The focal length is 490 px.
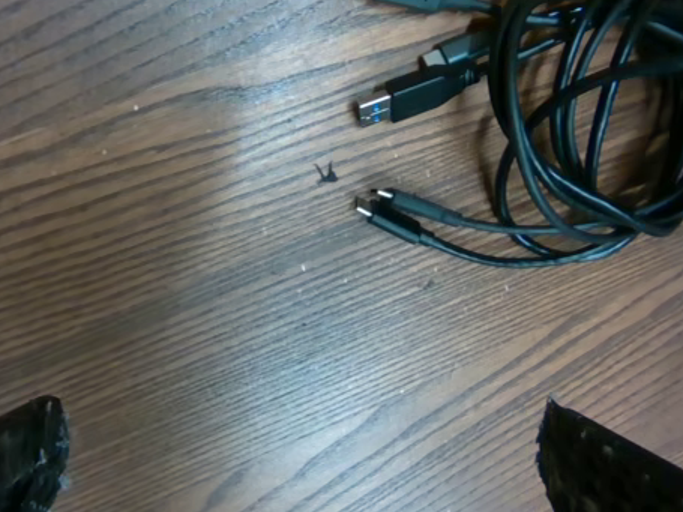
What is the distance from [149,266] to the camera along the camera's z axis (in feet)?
0.603

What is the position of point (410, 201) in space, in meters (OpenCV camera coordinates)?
(0.027, -0.021, 0.195)

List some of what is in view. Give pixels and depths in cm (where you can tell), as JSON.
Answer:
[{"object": "USB plug", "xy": [409, 98], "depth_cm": 18.5}, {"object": "small plug", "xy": [382, 209], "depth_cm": 19.5}, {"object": "cables", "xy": [571, 135]}]

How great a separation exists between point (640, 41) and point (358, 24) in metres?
0.120

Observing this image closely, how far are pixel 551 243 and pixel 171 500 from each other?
21.0 cm

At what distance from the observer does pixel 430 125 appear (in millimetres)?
200

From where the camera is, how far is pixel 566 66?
19.1 centimetres

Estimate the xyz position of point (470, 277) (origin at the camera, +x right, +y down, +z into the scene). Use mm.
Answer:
(58, 10, 226)

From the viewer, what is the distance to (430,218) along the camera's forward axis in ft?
0.654

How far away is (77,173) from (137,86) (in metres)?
0.038

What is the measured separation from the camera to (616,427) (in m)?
0.280

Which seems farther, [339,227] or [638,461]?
[339,227]

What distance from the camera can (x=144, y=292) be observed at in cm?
18.6

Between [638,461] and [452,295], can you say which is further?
[452,295]

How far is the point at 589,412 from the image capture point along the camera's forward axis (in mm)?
271

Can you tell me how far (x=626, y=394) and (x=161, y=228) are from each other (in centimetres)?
25.8

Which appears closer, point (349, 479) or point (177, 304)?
point (177, 304)

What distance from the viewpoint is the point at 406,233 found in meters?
0.198
